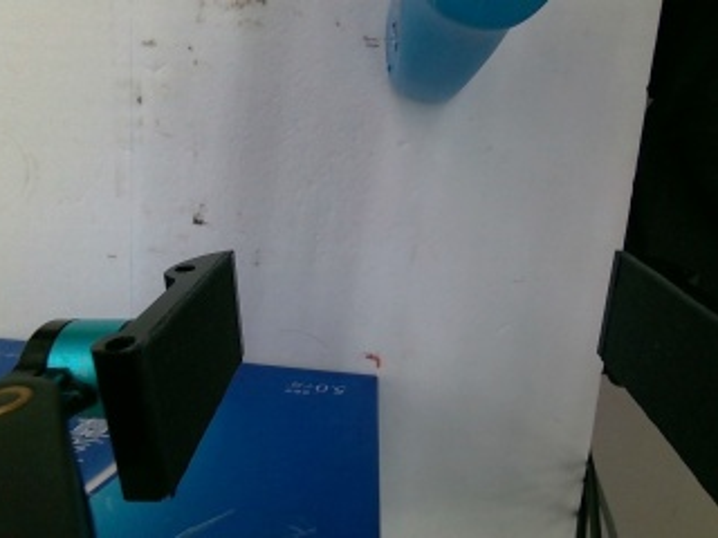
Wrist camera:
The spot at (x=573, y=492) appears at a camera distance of 31.9 centimetres.
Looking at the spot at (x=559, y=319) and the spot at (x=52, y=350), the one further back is the spot at (x=559, y=319).
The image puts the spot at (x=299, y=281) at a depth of 30.1 centimetres.
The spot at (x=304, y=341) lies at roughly 30.7 centimetres from the camera.
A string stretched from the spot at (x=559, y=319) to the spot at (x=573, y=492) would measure 12.1 centimetres.
